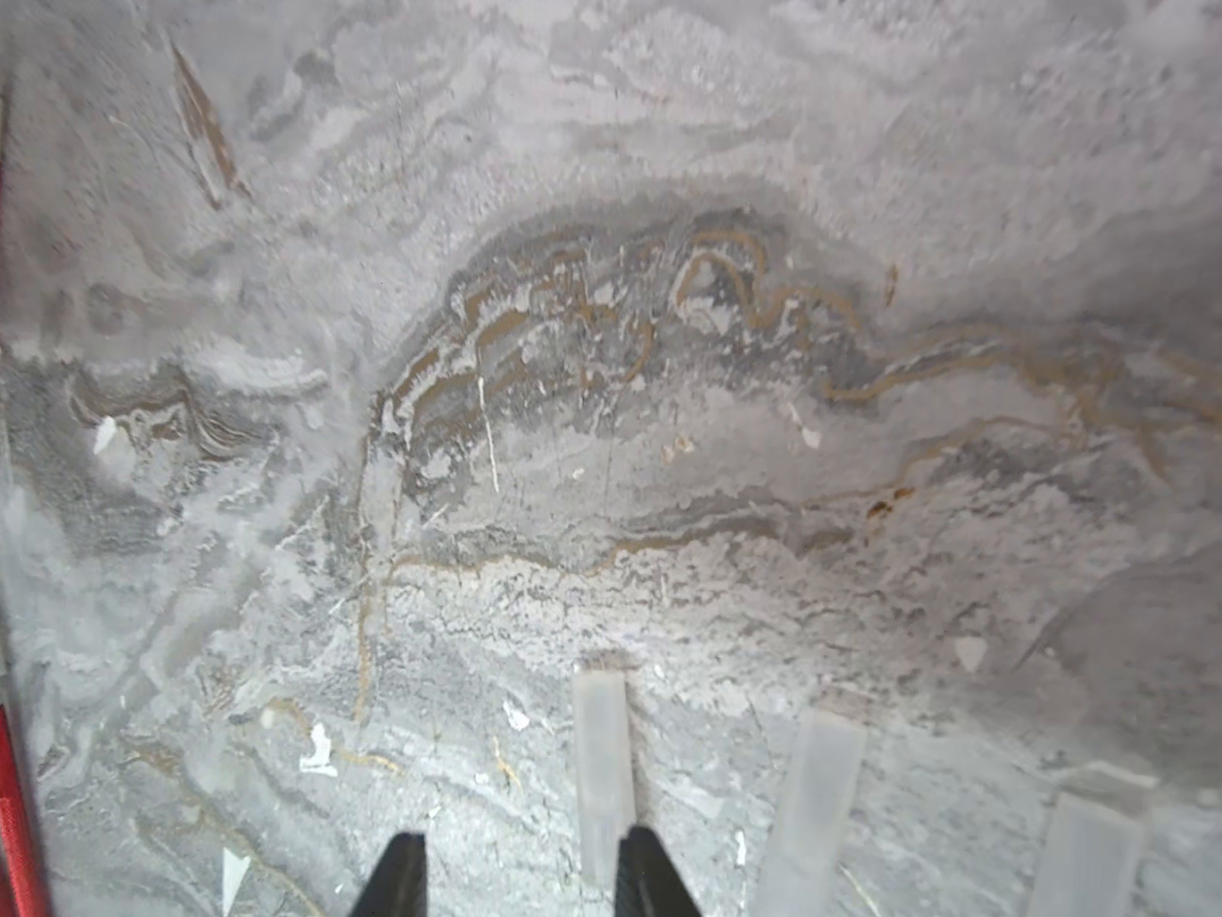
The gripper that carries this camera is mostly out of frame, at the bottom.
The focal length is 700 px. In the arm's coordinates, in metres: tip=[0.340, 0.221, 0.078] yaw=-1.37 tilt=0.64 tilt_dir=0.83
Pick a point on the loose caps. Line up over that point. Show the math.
Loose caps: at (602, 778)
Where the gripper would land: (654, 726)
Gap right in the picture ≈ -0.009 m
Gap up in the picture ≈ -0.009 m
Picture right, in the arm's axes = (cos(yaw), sin(yaw)) = (cos(-1.37), sin(-1.37)) = (0.199, -0.980)
Picture up, in the arm's axes = (-sin(yaw), cos(yaw)) = (0.980, 0.199)
Move = gap right × picture right + gap up × picture up = -0.009 × (0.199, -0.980) + (-0.009) × (0.980, 0.199) = (-0.011, 0.007) m
Target = tip + move = (0.340, 0.221) + (-0.011, 0.007) = (0.329, 0.228) m
Distance to move = √((-0.011)² + 0.007²) = 0.013 m
Already lined up (within 0.02 m)? 0.013 < 0.02, so yes
